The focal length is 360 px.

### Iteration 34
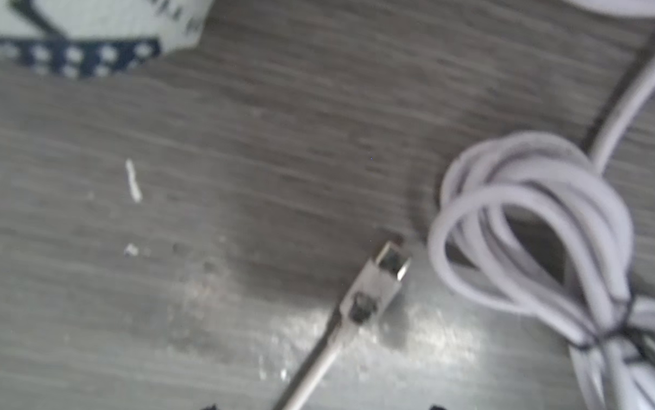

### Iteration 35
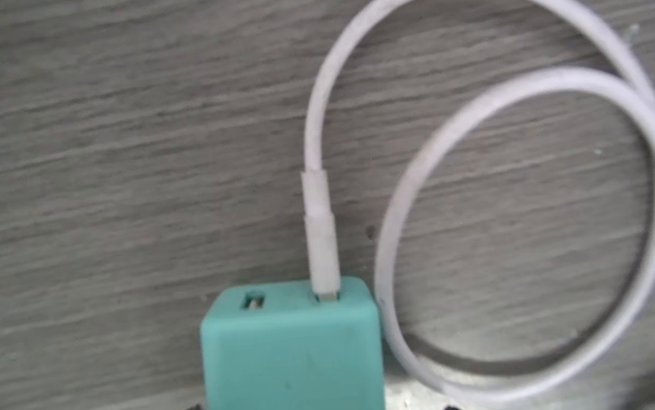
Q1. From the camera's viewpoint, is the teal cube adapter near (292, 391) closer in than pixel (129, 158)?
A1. yes

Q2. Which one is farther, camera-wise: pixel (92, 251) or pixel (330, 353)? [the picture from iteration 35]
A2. pixel (92, 251)

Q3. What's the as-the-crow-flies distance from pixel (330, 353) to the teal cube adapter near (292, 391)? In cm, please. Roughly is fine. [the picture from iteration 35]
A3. 1 cm

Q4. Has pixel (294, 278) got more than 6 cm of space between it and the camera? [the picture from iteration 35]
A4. yes

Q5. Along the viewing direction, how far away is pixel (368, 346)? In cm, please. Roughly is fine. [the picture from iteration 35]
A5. 7 cm

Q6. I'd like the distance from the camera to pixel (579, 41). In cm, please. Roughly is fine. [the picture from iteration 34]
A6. 8 cm

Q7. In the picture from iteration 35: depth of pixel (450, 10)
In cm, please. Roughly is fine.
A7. 9 cm

